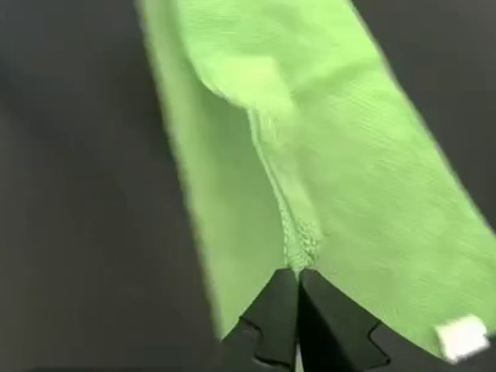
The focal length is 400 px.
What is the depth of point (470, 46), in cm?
29.1
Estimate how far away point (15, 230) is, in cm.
26.5
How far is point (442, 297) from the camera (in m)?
0.219
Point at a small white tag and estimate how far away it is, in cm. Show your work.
Location: (463, 339)
Edges: (439, 347), (487, 329)
Span in the image = √((487 − 439)² + (347 − 329)²) = 51 px
Real span ≈ 2.8 cm
Depth = focal length × real span / span in the image = 400 × 2.8 / 51 = 22.0 cm
